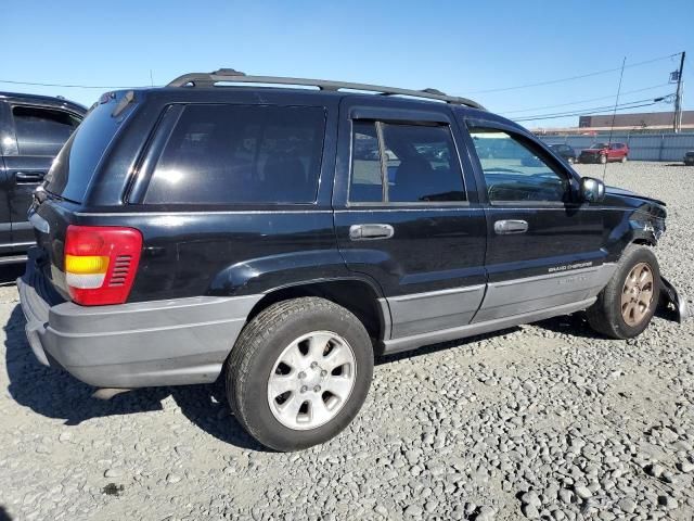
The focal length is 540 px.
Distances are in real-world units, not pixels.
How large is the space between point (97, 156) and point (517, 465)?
2.55 meters

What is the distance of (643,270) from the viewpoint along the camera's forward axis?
450 centimetres

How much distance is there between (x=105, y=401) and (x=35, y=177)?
9.39ft

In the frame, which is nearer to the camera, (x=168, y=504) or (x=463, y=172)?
(x=168, y=504)

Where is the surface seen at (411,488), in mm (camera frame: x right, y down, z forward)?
(304, 1076, 2566)

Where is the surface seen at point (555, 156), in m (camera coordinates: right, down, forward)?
(1.48, -0.73, 3.85)

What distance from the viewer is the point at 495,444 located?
293 centimetres

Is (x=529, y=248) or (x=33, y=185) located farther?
(x=33, y=185)

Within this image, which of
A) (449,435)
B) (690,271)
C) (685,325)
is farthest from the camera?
(690,271)

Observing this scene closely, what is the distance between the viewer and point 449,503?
247 centimetres

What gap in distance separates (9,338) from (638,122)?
8750 centimetres

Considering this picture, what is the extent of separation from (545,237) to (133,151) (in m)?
2.65

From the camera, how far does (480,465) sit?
2.76 meters

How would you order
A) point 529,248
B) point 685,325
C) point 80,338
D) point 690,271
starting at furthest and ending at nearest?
point 690,271 > point 685,325 > point 529,248 > point 80,338

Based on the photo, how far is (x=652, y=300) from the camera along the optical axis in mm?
4562

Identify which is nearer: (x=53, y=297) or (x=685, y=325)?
(x=53, y=297)

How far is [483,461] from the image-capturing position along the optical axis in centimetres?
279

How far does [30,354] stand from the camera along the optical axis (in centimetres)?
395

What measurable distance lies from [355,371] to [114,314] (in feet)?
4.14

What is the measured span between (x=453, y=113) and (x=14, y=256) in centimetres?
429

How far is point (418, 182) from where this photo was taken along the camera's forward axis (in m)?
3.24

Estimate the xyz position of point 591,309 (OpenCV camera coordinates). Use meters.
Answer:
(1.97, 0.40, 4.39)

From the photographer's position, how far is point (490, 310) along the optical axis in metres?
3.58
